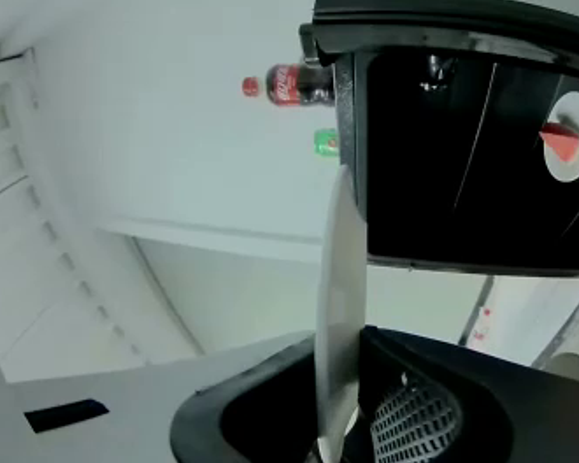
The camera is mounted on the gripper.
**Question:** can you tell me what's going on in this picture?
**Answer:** a sideways wrist-camera view shows a white plate seen edge-on at a dark gripper, with a black bin or tray, a cola bottle and a green can on a white surface.

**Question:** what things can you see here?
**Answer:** white plate, black bin or tray, cola bottle, green can, red wedge on a white dish, dark gripper

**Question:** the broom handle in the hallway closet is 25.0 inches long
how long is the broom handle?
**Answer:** 25.0 inches

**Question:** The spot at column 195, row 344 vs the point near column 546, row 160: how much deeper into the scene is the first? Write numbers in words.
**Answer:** Two hundred thirteen centimetres.

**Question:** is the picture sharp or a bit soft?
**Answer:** a bit soft and blurry

